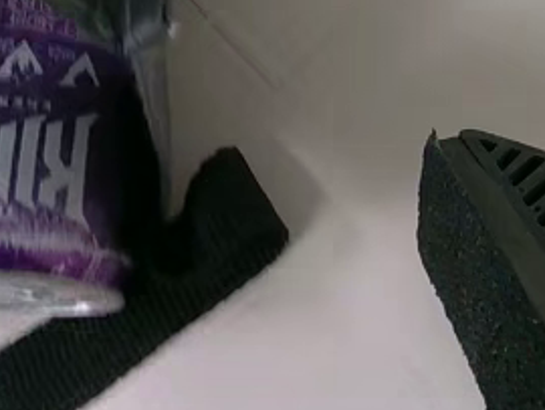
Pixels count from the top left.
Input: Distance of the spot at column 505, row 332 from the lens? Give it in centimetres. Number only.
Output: 9.0
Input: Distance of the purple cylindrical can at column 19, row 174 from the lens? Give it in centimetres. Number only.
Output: 15.6
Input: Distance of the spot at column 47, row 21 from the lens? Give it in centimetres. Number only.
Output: 16.5
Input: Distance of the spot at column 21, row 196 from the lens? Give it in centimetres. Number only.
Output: 15.6
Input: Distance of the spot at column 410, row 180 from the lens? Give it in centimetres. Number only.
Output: 17.5
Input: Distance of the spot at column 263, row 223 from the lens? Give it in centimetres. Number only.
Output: 18.0
